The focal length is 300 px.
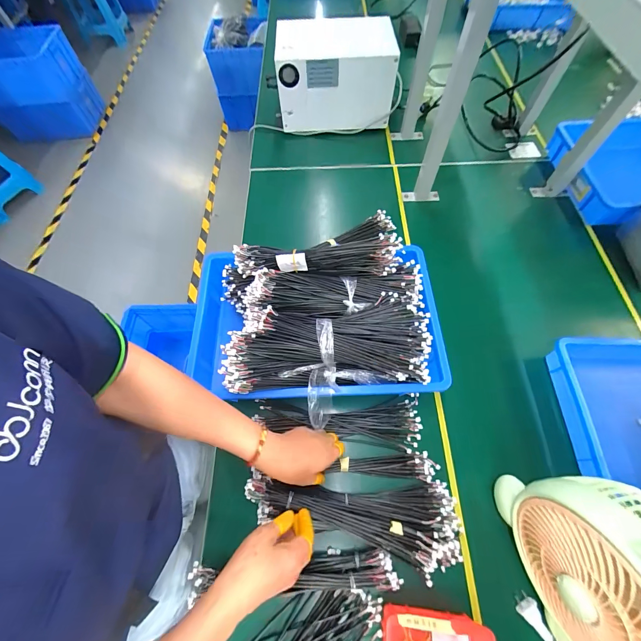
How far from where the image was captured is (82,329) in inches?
10.23

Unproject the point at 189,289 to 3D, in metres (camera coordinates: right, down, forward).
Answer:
(-0.700, -0.166, 1.597)

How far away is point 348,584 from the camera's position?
0.416 metres

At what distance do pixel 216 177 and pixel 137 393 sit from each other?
1958 mm

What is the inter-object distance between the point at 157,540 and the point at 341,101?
955mm

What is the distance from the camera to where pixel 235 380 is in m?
0.452

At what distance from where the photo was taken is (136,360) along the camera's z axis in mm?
322

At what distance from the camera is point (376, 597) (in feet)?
1.371

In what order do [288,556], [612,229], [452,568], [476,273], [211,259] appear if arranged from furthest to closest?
[476,273] → [612,229] → [211,259] → [452,568] → [288,556]

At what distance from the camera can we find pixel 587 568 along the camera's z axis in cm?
31.0

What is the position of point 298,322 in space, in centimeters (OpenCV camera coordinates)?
(-3.8, 0.3, 50.2)

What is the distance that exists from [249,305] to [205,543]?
1.269ft

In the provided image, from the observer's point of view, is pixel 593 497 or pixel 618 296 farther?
pixel 618 296

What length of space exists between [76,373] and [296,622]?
444 millimetres

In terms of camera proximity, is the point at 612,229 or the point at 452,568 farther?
the point at 612,229

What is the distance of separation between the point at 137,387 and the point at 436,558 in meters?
0.445

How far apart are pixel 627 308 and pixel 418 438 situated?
595 mm

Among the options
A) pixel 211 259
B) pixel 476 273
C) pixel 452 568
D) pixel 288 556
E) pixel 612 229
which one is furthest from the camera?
pixel 476 273

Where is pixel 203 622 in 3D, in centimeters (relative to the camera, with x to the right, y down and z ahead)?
(-10.9, 28.1, 27.7)

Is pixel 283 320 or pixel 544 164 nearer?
pixel 283 320

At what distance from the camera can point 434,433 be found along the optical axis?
511 millimetres

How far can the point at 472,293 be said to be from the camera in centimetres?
89.2

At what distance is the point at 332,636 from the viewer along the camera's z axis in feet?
1.317
